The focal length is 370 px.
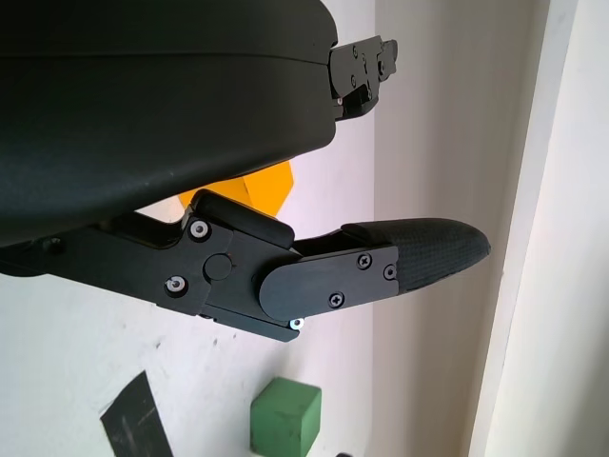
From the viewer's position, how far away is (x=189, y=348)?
21.2cm

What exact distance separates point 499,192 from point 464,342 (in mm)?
224

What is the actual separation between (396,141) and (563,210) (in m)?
0.219

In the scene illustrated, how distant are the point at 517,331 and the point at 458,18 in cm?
43.2

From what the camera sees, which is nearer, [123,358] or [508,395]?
[123,358]

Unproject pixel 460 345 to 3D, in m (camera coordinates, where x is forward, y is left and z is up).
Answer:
(0.535, -0.226, -0.174)

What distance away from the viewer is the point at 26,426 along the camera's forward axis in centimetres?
13.4

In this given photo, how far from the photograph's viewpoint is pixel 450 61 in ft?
1.382

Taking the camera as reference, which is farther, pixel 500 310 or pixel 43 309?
pixel 500 310

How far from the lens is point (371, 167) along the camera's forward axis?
50.2 centimetres

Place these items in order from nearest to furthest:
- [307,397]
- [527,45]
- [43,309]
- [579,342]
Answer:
[43,309], [307,397], [527,45], [579,342]

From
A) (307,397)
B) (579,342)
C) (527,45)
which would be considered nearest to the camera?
(307,397)

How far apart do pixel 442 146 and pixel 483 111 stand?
5.9 centimetres

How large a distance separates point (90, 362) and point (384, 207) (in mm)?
426

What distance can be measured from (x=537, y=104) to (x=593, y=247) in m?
0.225

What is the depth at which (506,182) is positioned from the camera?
1.416ft

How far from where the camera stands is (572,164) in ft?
1.392

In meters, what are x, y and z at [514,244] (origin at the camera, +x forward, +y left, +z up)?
(0.422, -0.240, -0.022)

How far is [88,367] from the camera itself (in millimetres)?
155

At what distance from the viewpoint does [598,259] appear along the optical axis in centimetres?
46.9

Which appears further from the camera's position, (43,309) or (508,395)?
(508,395)

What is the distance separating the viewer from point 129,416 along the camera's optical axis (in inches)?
6.94

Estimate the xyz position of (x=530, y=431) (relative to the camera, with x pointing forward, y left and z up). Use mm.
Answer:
(625, -384, -350)
